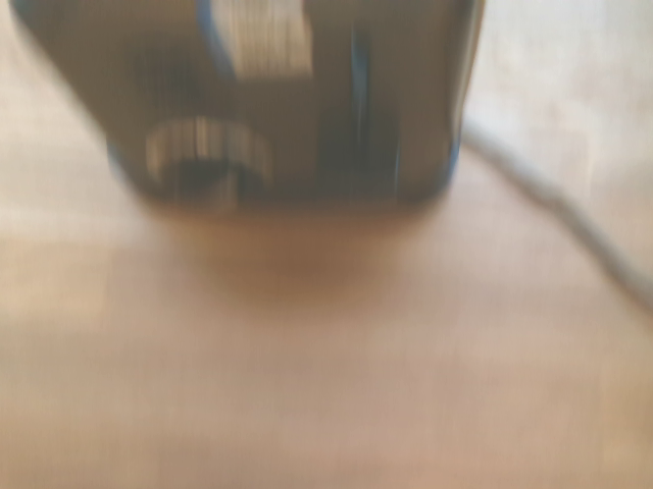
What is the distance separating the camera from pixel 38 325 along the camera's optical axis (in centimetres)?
30.4

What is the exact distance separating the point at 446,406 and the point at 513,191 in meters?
0.11

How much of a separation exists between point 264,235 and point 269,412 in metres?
0.09

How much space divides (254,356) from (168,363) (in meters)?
0.04

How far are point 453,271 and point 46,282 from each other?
0.663ft

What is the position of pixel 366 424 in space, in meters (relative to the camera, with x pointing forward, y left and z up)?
(0.286, -0.018, -0.086)

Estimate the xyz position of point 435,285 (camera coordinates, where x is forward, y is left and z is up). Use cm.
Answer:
(30.4, -5.3, -2.3)

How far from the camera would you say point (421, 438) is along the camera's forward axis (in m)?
0.28

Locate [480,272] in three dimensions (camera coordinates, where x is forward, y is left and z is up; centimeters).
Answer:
(30.5, -7.5, -1.7)

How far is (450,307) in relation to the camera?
11.84 inches

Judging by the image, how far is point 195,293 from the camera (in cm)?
30.7

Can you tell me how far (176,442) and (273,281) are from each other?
87 millimetres

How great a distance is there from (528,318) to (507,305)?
0.44 inches

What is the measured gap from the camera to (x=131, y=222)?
1.048 feet

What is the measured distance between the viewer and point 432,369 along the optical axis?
0.29 m

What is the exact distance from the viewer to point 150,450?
28.5 centimetres

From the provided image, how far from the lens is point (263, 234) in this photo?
315 millimetres

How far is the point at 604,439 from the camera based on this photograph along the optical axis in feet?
0.92
